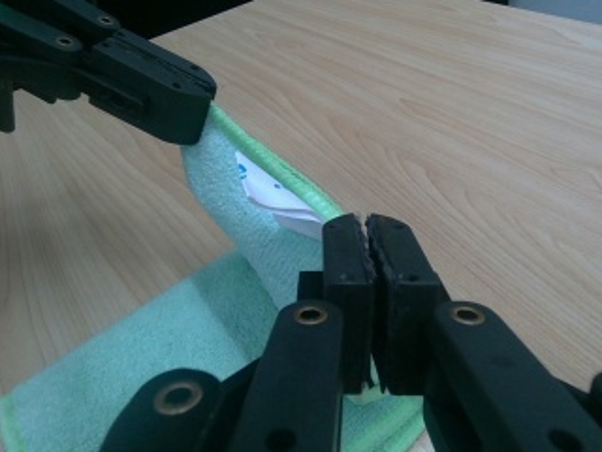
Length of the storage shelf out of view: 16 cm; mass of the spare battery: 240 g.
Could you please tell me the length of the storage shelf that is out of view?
The storage shelf is 16 cm long.

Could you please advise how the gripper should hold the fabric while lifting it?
Grip the edge firmly and lift gently

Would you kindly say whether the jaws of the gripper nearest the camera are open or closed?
Closed

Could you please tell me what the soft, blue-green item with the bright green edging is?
A cloth or towel

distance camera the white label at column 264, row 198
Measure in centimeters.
13

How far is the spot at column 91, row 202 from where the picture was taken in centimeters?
29

